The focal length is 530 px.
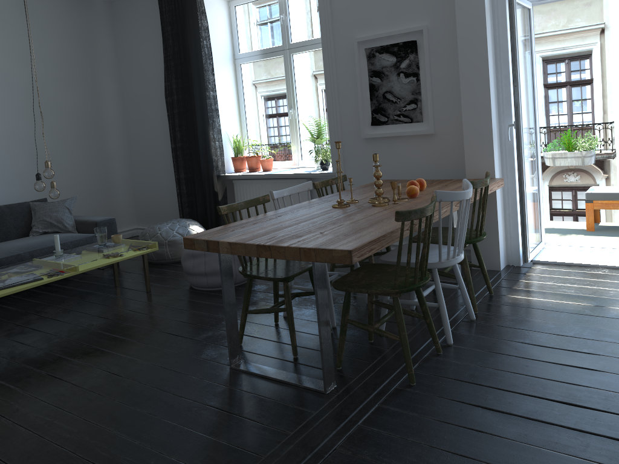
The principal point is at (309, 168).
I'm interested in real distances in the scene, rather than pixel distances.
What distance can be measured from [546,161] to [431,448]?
4157 millimetres

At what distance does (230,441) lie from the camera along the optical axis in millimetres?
2142

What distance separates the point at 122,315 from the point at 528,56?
1287 cm

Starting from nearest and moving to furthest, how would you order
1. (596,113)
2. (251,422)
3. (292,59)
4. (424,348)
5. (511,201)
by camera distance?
1. (251,422)
2. (424,348)
3. (511,201)
4. (292,59)
5. (596,113)

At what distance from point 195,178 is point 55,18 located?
96.8 inches

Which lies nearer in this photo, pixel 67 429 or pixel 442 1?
pixel 67 429

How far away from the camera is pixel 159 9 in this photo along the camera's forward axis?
235 inches

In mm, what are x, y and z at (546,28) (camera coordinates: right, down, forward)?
(5088, -3022, 11444)

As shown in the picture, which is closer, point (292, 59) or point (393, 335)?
point (393, 335)

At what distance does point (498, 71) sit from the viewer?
13.3ft

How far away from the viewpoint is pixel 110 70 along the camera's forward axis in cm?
667

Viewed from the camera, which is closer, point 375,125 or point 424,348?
point 424,348

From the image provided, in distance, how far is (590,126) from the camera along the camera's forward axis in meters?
10.6

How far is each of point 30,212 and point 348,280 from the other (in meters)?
4.07

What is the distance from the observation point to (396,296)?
2503mm

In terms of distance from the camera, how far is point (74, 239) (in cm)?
499

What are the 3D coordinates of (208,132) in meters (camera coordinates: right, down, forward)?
(-1.10, -0.40, 5.79)

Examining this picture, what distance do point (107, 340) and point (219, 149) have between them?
270 centimetres

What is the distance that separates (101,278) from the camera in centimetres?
490

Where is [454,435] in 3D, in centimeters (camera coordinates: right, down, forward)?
(56, 103, 205)

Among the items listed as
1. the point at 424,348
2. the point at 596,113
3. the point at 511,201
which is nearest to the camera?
the point at 424,348

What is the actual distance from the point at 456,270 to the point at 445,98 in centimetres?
171

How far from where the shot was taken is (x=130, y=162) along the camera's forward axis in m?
6.83
